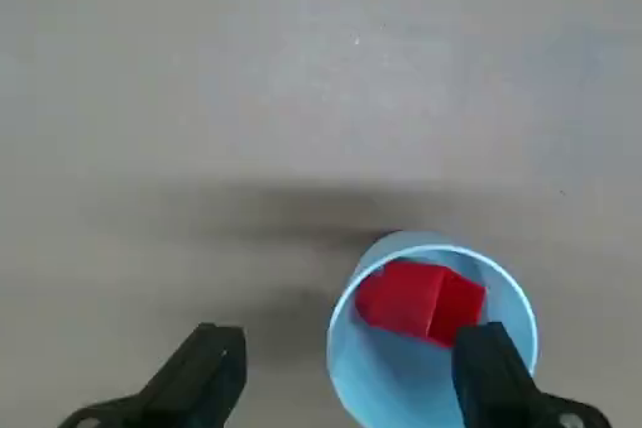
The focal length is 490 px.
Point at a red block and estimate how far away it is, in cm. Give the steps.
Position in the image: (410, 298)
Edges: (409, 335), (429, 264)
Span in pixels = √((429 − 409)² + (335 − 264)²) = 74 px
Real span ≈ 3.1 cm
Distance from the camera = focal length × real span / span in pixels = 490 × 3.1 / 74 = 20.5 cm
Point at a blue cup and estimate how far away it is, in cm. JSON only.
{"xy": [393, 383], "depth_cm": 20.8}
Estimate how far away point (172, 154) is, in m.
0.242
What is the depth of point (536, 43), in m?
0.249
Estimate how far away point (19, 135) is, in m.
0.236
